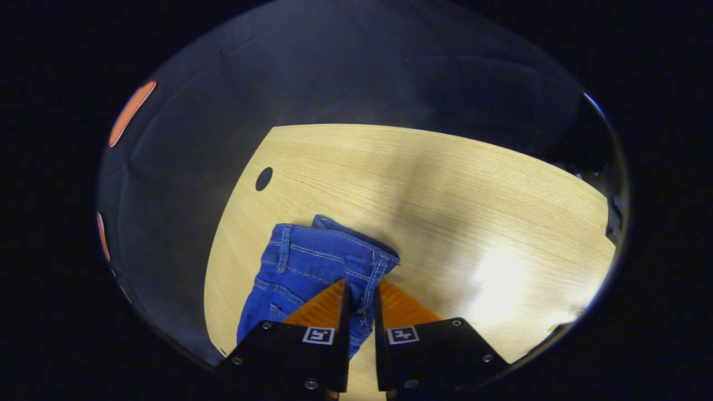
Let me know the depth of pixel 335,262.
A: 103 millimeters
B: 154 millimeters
B: 154 millimeters
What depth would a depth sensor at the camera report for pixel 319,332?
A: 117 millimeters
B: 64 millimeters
B: 64 millimeters
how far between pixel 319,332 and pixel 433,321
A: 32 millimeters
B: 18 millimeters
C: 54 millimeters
C: 54 millimeters
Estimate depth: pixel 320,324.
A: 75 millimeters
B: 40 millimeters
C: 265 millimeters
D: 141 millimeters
A: 75 millimeters
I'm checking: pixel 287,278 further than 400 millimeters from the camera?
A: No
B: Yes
A: No
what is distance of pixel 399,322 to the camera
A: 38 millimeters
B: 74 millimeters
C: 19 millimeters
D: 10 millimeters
B: 74 millimeters
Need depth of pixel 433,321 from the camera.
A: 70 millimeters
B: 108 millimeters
A: 70 millimeters
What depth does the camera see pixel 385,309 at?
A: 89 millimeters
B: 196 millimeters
A: 89 millimeters
